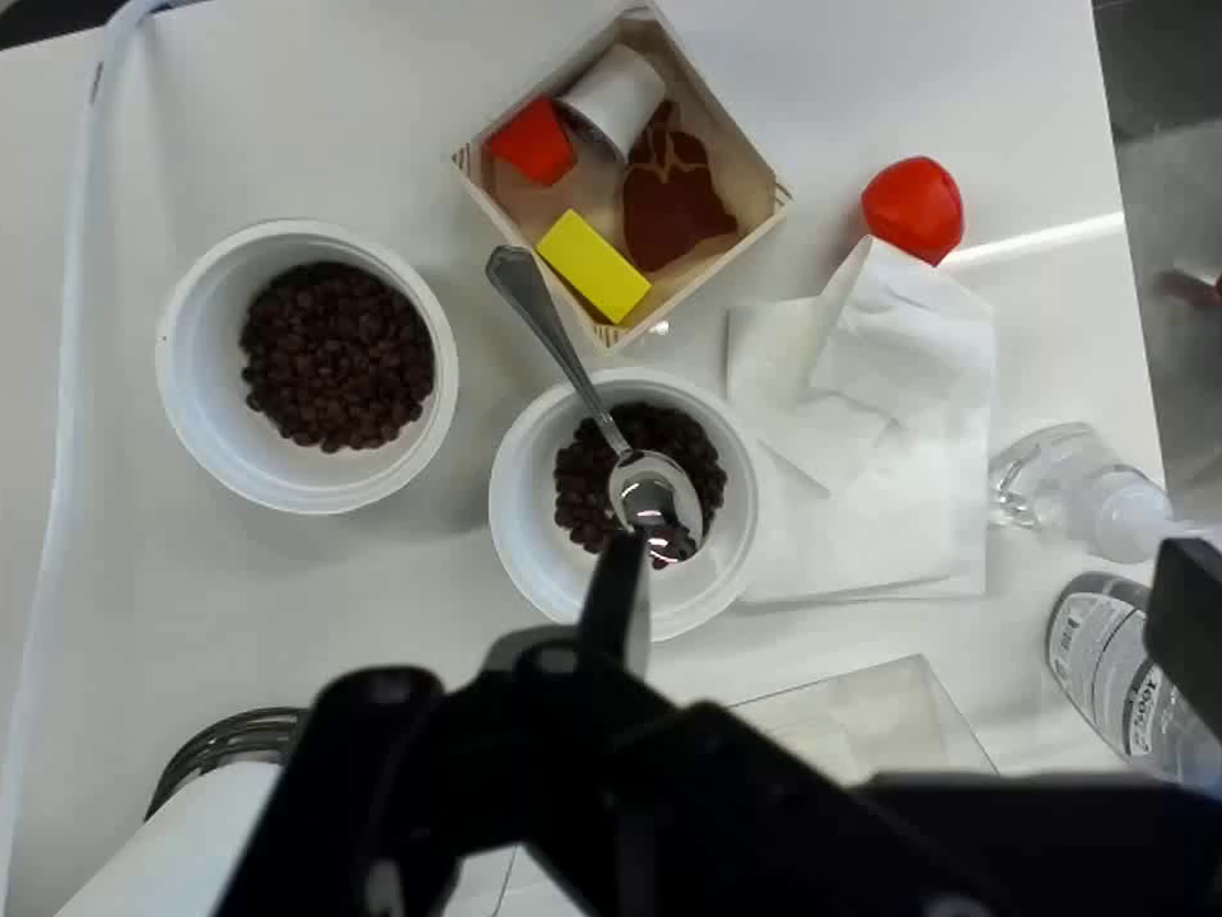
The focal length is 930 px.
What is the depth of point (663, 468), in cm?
54.2
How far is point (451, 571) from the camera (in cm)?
57.7
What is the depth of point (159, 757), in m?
0.59
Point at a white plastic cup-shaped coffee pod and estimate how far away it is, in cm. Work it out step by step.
Pixel: (616, 97)
Endpoints: (589, 131), (646, 59)
Apparent span = √((646 − 589)² + (131 − 59)²) = 92 px
Real span ≈ 5.0 cm
Distance from the camera = focal length × real span ÷ apparent span = 930 × 5.0 ÷ 92 = 50.5 cm
